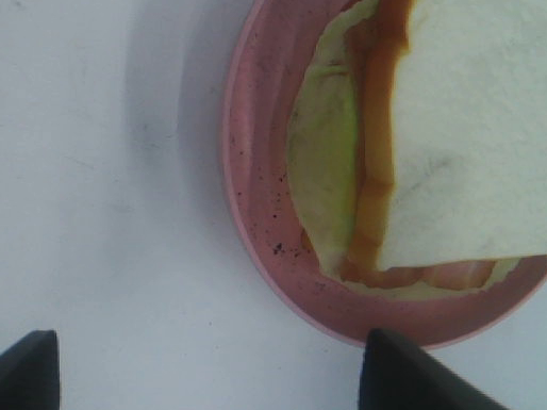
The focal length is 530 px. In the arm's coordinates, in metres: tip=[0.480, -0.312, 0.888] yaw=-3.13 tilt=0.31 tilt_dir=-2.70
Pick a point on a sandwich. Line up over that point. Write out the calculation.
Sandwich: at (419, 140)
Spot straight below the gripper: (125, 232)
Offset right in the picture ≈ 0.119 m
Offset up in the picture ≈ 0.045 m
Picture right, in the arm's axes = (cos(yaw), sin(yaw)) = (cos(-3.13), sin(-3.13)) = (-1.000, -0.012)
Picture up, in the arm's axes = (-sin(yaw), cos(yaw)) = (0.012, -1.000)
Move = offset right · picture right + offset up · picture up = 0.119 · (-1.000, -0.012) + 0.045 · (0.012, -1.000) = (-0.118, -0.046) m
New position = tip + move = (0.480, -0.312) + (-0.118, -0.046) = (0.362, -0.358) m
Distance to move = √((-0.118)² + (-0.046)²) = 0.127 m
Already lined up (within 0.02 m)? 0.127 ≥ 0.02, so no
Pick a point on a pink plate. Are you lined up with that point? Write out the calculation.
Pink plate: at (284, 25)
Spot straight below the gripper: (125, 232)
Offset right in the picture ≈ 0.073 m
Offset up in the picture ≈ 0.093 m
Picture right, in the arm's axes = (cos(yaw), sin(yaw)) = (cos(-3.13), sin(-3.13)) = (-1.000, -0.012)
Picture up, in the arm's axes = (-sin(yaw), cos(yaw)) = (0.012, -1.000)
Move = offset right · picture right + offset up · picture up = 0.073 · (-1.000, -0.012) + 0.093 · (0.012, -1.000) = (-0.072, -0.094) m
New position = tip + move = (0.480, -0.312) + (-0.072, -0.094) = (0.408, -0.406) m
Distance to move = √((-0.072)² + (-0.094)²) = 0.118 m
Lined up (within 0.02 m)? 0.118 ≥ 0.02, so no
